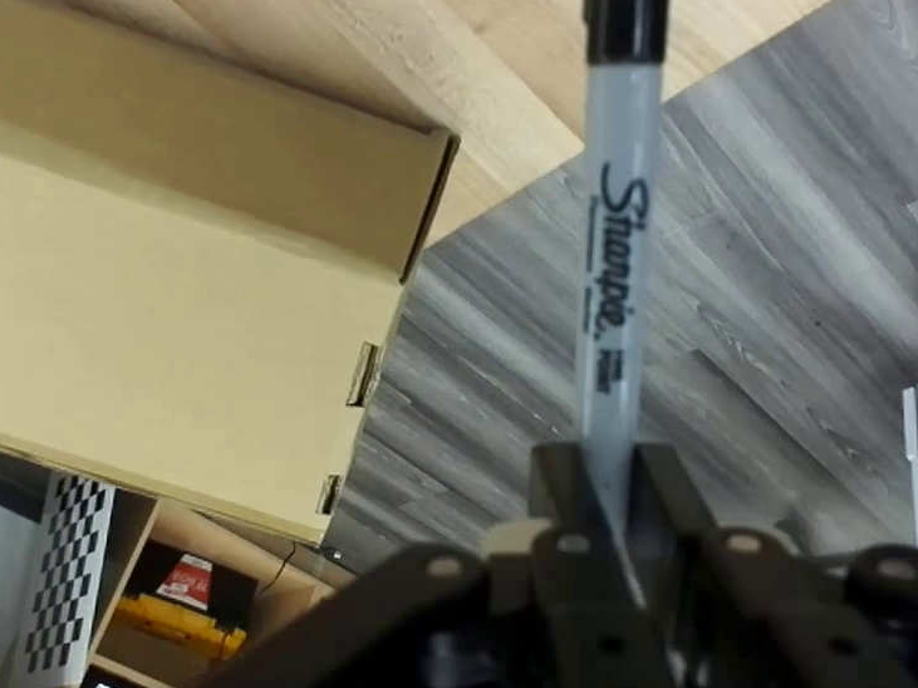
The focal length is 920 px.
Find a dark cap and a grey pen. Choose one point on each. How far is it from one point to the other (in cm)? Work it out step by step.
Dark cap: pixel (622, 5), depth ≈ 13.6 cm
Grey pen: pixel (617, 273), depth ≈ 14.8 cm
Offset across the image ≈ 3.8 cm
Depth offset = 14.8 − 13.6 = 1.2 cm
Distance = √(offset across the image² + depth offset²) = √(3.8² + 1.2²) = 4.0 cm
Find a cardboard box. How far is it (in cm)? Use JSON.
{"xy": [69, 237], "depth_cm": 35.5}
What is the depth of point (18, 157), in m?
0.326
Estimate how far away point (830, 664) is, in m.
0.095
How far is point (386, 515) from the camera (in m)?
2.886
